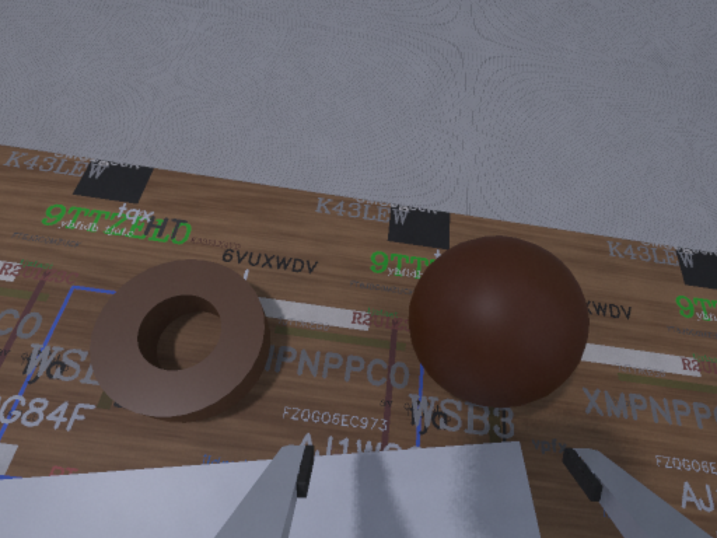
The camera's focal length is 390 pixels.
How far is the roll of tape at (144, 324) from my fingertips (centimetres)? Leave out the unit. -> 12.5
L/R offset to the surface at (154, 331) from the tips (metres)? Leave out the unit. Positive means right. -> -0.112
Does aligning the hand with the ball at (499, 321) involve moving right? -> yes
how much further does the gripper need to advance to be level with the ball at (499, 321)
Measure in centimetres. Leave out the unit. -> 2.2
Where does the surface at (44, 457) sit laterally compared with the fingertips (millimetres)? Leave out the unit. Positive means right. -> -144
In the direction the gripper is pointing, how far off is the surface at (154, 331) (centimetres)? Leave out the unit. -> 6.3
